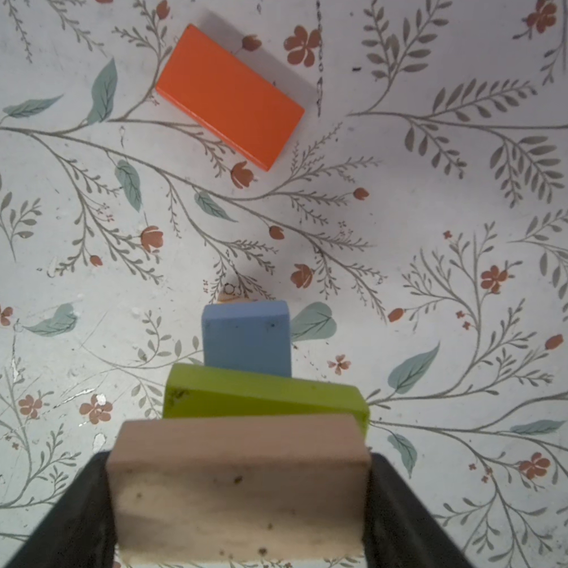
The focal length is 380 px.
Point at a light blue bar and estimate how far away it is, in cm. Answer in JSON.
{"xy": [246, 339], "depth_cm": 12.0}
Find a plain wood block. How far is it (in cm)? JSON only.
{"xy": [239, 488], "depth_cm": 8.4}
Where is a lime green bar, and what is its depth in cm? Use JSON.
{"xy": [260, 397], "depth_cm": 10.8}
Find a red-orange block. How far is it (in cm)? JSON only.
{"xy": [228, 96], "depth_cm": 16.3}
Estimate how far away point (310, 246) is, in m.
0.189
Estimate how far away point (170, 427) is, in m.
0.091
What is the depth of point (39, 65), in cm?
17.5
